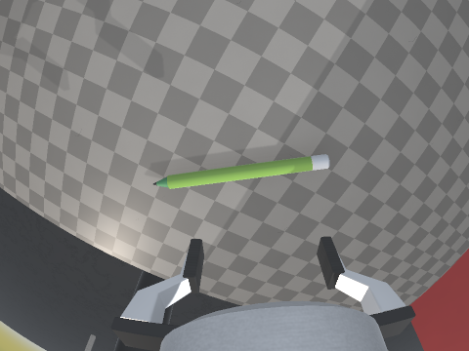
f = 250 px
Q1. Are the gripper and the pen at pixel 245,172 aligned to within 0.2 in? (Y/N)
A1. N.

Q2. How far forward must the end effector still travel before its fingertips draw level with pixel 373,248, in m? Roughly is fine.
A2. ~0.07 m.

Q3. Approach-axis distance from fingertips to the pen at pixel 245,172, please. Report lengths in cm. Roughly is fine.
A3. ~6 cm.

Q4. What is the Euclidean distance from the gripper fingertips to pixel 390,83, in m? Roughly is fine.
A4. ~0.14 m.

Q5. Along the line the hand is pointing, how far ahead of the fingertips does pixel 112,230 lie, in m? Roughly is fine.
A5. ~0.07 m.

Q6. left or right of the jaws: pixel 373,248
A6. Right.

